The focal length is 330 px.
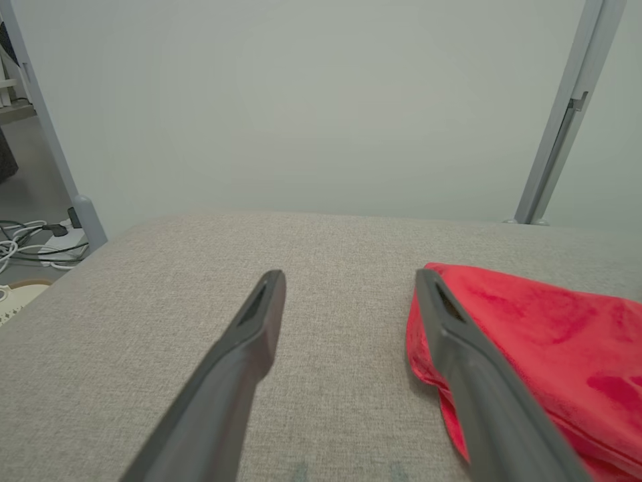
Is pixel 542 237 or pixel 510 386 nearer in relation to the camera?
pixel 510 386

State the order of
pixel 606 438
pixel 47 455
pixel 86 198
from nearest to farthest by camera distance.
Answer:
pixel 606 438 < pixel 47 455 < pixel 86 198

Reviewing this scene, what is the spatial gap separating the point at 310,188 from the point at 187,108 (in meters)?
0.271

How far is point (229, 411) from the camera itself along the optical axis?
6.6 cm

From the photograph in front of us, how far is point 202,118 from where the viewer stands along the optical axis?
65.7cm

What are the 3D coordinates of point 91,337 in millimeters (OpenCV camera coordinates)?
(-165, 70, 249)

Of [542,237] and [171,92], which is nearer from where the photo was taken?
[542,237]

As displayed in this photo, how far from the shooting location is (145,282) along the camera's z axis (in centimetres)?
30.4

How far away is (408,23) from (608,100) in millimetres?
399

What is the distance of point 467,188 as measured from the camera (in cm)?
65.7

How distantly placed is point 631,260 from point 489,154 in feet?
1.214

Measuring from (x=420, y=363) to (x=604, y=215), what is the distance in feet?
2.447

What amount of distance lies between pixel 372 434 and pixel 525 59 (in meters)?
0.643

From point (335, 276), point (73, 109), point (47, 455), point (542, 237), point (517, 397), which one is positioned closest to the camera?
point (517, 397)

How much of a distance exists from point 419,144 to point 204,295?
0.507 meters

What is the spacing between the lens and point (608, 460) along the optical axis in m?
0.122

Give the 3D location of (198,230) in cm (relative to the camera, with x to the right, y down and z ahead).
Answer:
(-13.8, -1.1, 39.2)

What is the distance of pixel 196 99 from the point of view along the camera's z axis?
64.1 centimetres

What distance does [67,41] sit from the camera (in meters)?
0.612

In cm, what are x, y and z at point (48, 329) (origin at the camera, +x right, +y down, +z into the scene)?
(-20.6, 6.7, 26.2)

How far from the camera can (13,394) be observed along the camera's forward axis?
211 mm

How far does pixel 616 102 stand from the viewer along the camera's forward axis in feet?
1.787
